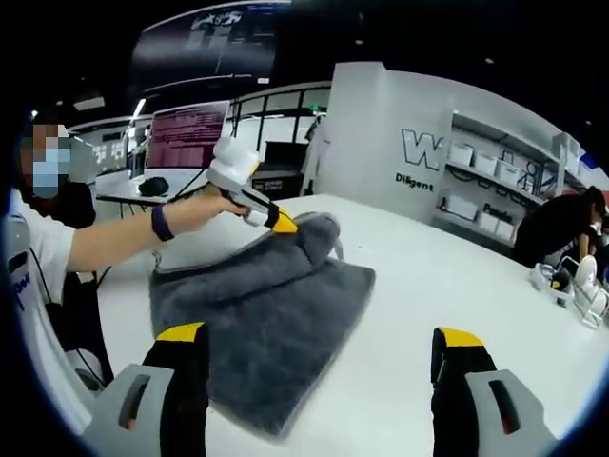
[request] Estimate the camera's range to the spot at (168, 208).
[reply] approximately 0.24 meters
[request] Please report the distance between the lens and the spot at (333, 134).
[reply] approximately 2.57 meters
[request] Give me the range from the camera to the spot at (424, 335).
[reply] approximately 0.26 meters
[request] I need to know if the spot at (412, 148) is closer than 4 meters to the camera.
[reply] yes
[request] How far is the spot at (296, 96) from where the picture was taken?
[reply] approximately 3.38 meters
